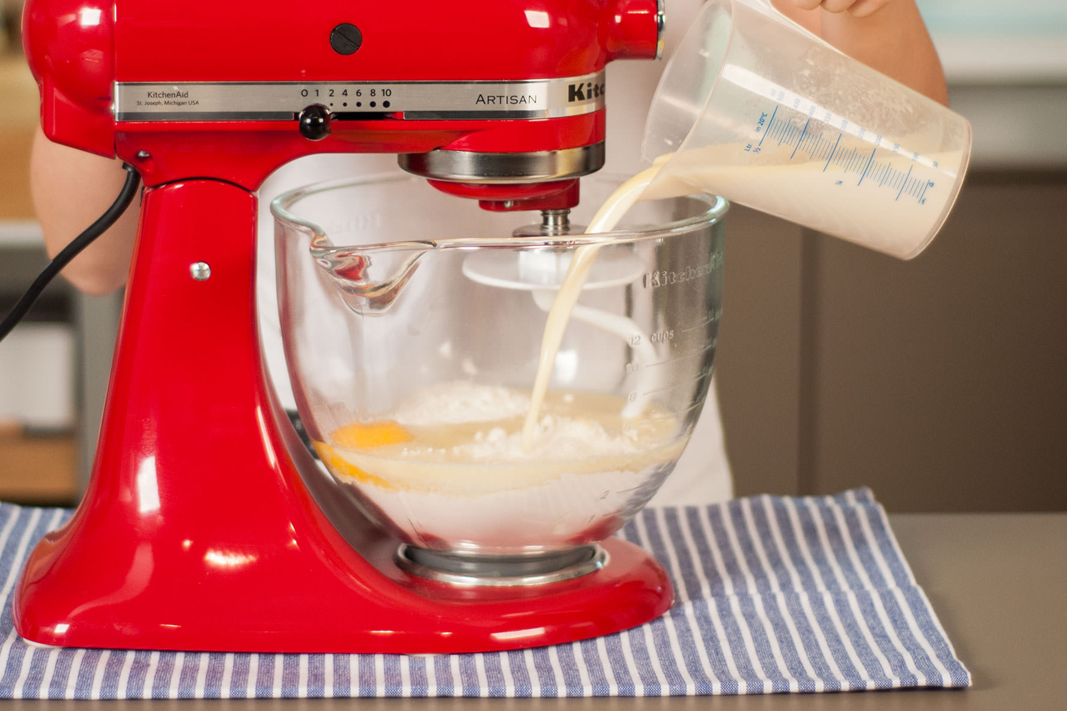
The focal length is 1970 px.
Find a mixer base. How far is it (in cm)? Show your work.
Location: (254, 499)
Edges: (111, 396), (559, 642)
Apparent span = sqrt((559 - 111)^2 + (642 - 396)^2) = 511 px
True span ≈ 25.3 cm
Depth = focal length * true span / apparent span = 1970 * 25.3 / 511 = 97.5 cm
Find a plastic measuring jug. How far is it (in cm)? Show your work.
Location: (800, 126)
Edges: (674, 54), (950, 209)
Apparent span = sqrt((950 - 674)^2 + (209 - 54)^2) = 317 px
True span ≈ 15.5 cm
Depth = focal length * true span / apparent span = 1970 * 15.5 / 317 = 96.3 cm
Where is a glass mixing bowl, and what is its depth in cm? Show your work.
Location: (471, 360)
Edges: (283, 326), (704, 393)
Apparent span = sqrt((704 - 283)^2 + (393 - 326)^2) = 426 px
True span ≈ 20.7 cm
Depth = focal length * true span / apparent span = 1970 * 20.7 / 426 = 95.7 cm
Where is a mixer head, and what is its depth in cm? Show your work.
Location: (339, 48)
Edges: (24, 33), (659, 53)
Apparent span = sqrt((659 - 24)^2 + (53 - 33)^2) = 635 px
True span ≈ 30.5 cm
Depth = focal length * true span / apparent span = 1970 * 30.5 / 635 = 94.6 cm
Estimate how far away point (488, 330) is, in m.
0.946
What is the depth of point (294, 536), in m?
0.973
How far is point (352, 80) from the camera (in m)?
0.944
